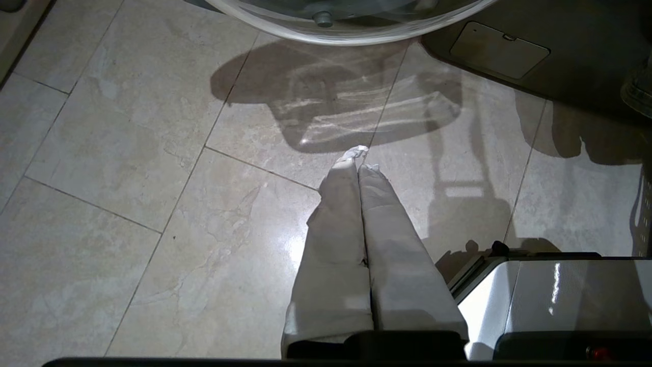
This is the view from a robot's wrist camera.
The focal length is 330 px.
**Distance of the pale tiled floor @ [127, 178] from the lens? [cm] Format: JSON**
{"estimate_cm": 71}

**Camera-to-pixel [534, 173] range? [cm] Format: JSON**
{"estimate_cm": 72}

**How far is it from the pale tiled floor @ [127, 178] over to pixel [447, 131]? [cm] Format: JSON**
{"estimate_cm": 71}

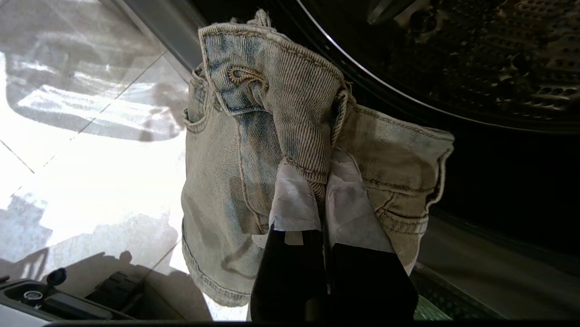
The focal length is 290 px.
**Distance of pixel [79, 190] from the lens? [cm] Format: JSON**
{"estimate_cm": 65}

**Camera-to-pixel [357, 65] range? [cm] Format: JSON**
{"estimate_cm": 33}

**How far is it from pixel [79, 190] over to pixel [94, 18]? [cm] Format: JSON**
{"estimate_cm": 40}

